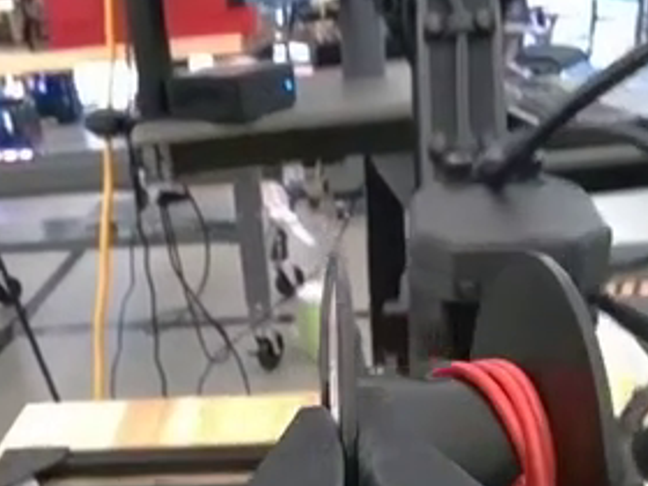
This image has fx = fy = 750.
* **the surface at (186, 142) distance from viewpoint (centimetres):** 86
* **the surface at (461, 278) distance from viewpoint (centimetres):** 25
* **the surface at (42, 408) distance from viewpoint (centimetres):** 74
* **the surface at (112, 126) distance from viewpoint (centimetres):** 94
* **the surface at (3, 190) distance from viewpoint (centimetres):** 216
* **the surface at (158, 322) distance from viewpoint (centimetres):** 252
